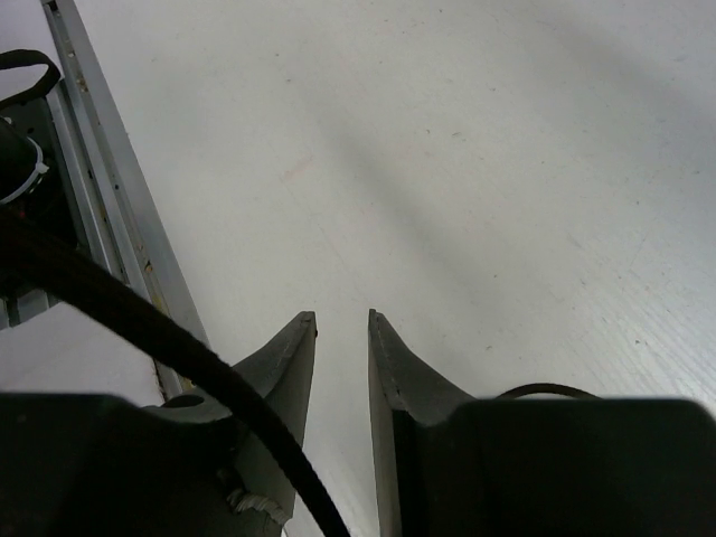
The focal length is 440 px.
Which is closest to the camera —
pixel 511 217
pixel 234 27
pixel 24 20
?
pixel 511 217

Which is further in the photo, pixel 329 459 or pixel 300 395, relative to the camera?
pixel 329 459

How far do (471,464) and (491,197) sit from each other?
0.247m

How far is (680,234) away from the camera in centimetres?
23.5

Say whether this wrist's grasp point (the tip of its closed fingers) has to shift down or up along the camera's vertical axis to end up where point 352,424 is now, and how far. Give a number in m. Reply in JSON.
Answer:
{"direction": "down", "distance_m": 0.061}

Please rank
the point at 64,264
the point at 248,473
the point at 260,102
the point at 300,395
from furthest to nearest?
the point at 260,102 → the point at 300,395 → the point at 248,473 → the point at 64,264

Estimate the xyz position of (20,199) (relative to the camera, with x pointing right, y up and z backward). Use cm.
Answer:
(-25.8, 5.8, -33.0)

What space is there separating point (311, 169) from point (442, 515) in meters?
0.275

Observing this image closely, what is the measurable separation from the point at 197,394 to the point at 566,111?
0.290 m

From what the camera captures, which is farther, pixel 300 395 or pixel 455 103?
pixel 455 103

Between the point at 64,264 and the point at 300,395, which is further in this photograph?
the point at 300,395

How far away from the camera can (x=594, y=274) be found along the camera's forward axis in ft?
0.771

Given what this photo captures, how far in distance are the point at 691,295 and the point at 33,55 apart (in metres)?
0.454

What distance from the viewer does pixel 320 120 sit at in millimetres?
320

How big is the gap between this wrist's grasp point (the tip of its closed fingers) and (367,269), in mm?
116

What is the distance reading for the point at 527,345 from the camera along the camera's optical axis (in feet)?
0.744

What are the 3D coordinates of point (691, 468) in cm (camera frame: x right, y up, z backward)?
(2.4, -1.4, -3.2)

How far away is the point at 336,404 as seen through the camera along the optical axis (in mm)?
234

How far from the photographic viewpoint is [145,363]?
266mm

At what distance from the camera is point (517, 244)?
251 millimetres

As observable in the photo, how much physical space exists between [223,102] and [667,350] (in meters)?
0.342

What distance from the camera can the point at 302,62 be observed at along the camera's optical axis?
0.350m

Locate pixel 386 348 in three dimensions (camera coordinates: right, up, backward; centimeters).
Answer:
(0.7, -1.8, -11.0)

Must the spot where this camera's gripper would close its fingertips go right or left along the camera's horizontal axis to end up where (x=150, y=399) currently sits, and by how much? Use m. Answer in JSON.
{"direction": "left", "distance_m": 0.116}

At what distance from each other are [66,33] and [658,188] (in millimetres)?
556

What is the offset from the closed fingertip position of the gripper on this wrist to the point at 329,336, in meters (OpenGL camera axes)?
(-0.010, -0.018, -0.101)

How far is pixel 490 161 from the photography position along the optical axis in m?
0.277
